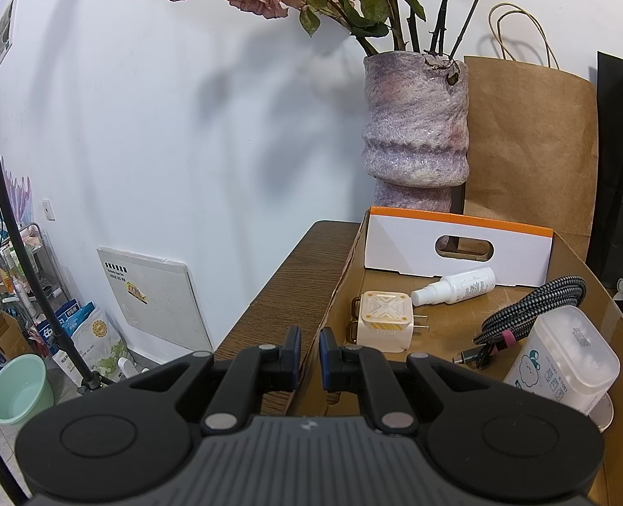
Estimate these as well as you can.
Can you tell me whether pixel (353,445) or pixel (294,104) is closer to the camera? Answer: pixel (353,445)
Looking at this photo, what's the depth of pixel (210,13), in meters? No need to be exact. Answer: 0.40 m
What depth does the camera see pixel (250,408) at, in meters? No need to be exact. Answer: 0.06 m
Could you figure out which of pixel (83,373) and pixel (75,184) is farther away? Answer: pixel (75,184)
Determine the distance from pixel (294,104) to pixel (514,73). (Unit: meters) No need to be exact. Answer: 0.33 m
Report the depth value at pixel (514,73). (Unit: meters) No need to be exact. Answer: 0.27 m
